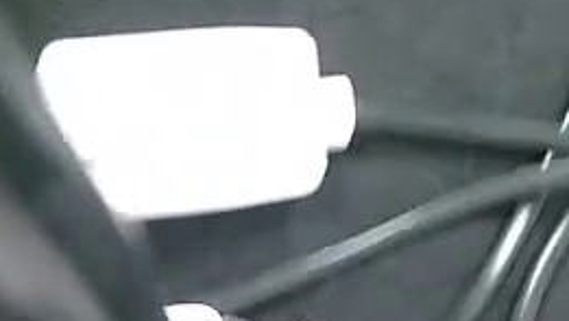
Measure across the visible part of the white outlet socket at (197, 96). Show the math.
True size ≈ 3.3 cm
Endpoints: (192, 30), (207, 213)
Apparent size = √((207 − 192)² + (213 − 30)²) = 184 px
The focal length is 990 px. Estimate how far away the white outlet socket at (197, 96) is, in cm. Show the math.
Depth = focal length × true size ÷ apparent size = 990 × 3.3 ÷ 184 = 17.8 cm
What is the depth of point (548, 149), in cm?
20.0
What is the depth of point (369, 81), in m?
0.196
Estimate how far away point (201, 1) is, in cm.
19.1
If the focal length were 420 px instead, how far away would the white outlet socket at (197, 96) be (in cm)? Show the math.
Depth = focal length × true size ÷ apparent size = 420 × 3.3 ÷ 184 = 7.5 cm
